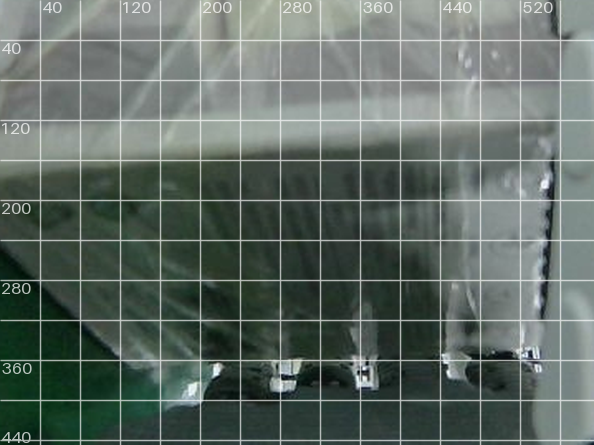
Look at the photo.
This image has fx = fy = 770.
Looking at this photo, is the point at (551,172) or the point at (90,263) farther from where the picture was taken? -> the point at (90,263)
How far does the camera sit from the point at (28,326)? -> about 13.1cm
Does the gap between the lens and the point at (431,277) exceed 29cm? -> no
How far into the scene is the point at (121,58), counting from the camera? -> about 10.2cm
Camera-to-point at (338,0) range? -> about 10.0cm
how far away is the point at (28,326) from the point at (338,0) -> about 7.5cm
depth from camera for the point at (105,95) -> about 9.9cm
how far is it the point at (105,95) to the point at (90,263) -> about 2.9cm
